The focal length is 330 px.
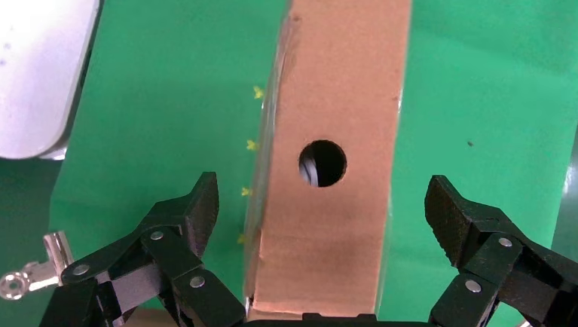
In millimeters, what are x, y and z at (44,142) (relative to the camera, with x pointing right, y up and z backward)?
(-272, 23, -375)

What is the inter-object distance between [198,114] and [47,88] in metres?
0.170

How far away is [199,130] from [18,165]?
21.3 cm

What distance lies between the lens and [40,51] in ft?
1.233

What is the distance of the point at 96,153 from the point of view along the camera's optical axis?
1.189ft

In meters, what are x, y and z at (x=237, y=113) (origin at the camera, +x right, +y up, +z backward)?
(-0.058, 0.057, -0.375)

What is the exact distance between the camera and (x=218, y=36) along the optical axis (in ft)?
1.235

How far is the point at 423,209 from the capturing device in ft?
1.290

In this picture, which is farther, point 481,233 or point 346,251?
point 346,251

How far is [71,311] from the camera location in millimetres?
77

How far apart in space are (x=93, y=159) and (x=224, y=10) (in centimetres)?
21.9

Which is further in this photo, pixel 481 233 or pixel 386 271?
pixel 386 271

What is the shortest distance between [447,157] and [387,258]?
143 millimetres

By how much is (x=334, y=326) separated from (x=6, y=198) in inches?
18.05

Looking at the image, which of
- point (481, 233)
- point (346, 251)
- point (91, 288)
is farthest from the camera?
point (346, 251)

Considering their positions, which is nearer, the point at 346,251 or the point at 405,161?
the point at 346,251

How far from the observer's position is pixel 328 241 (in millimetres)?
142

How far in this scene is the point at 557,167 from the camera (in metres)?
0.408

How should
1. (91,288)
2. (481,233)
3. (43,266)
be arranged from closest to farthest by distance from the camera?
1. (91,288)
2. (481,233)
3. (43,266)

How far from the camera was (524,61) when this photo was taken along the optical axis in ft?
1.332

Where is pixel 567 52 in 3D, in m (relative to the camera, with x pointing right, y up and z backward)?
(0.365, 0.146, -0.411)

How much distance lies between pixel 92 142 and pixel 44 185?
8.8cm

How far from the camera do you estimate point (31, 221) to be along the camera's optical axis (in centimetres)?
38.6
